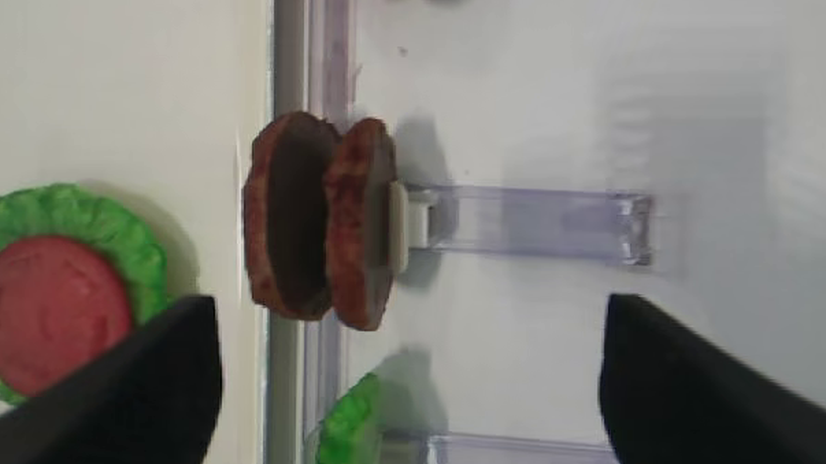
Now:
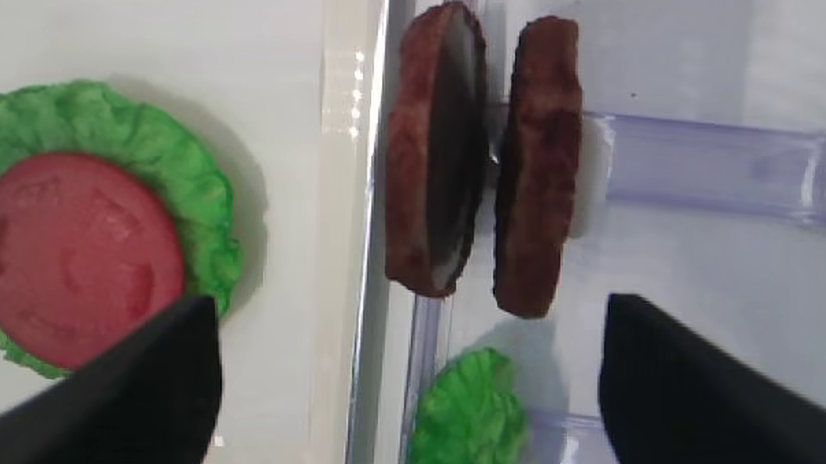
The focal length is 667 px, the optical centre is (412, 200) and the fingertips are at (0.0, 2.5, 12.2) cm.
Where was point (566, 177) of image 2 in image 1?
[354, 218]
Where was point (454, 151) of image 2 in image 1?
[302, 213]
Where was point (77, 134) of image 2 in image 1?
[54, 222]
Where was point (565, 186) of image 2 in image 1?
[354, 225]
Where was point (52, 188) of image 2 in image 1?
[34, 262]
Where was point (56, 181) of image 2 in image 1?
[37, 257]
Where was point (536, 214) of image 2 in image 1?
[337, 245]
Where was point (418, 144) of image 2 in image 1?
[260, 202]
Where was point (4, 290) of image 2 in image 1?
out of view
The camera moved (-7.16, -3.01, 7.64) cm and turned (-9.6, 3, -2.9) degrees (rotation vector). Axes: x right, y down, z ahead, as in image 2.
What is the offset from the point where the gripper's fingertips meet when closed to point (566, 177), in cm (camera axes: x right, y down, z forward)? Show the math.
In image 1: (354, 218)
Lens distortion: small
Corrected for the turn = (354, 218) rotated by (9.6, -3, 2.9) degrees = (320, 101)
Parallax in x = 320 - 566 = -246 px
Pixels from centre = 320 - 412 = -92 px
Depth = (focal length × move right - pixels from centre × move ahead) / parallax = (667 × (-7.16) - (-92) × 7.64) / (-246) = (-4775.72 - (-702.88)) / (-246) = -4072.84 / (-246) = 16.6 cm
Right of the camera = (x - centre x) × depth / focal length = (566 - 412) × 16.6 / 667 = 3.8 cm
Down from the camera = (y - centre y) × depth / focal length = (177 - 200) × 16.6 / 667 = -0.6 cm
From the fingertips = (right, down, depth) - fingertips = (3.8, -0.6, 16.6) - (0.0, 2.5, 12.2) = (3.8, -3.1, 4.4) cm
Between the fingers? no
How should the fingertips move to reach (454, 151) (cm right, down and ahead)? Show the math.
In image 1: (302, 213)
Lens distortion: small
Corrected for the turn = (302, 213) rotated by (9.6, -3, 2.9) degrees = (267, 93)
Parallax in x = 267 - 454 = -187 px
Pixels from centre = 267 - 412 = -145 px
Depth = (focal length × move right - pixels from centre × move ahead) / parallax = (667 × (-7.16) - (-145) × 7.64) / (-187) = (-4775.72 - (-1107.8)) / (-187) = -3667.92 / (-187) = 19.6 cm
Right of the camera = (x - centre x) × depth / focal length = (454 - 412) × 19.6 / 667 = 1.2 cm
Down from the camera = (y - centre y) × depth / focal length = (151 - 200) × 19.6 / 667 = -1.4 cm
From the fingertips = (right, down, depth) - fingertips = (1.2, -1.4, 19.6) - (0.0, 2.5, 12.2) = (1.2, -3.9, 7.4) cm
Between the fingers? no
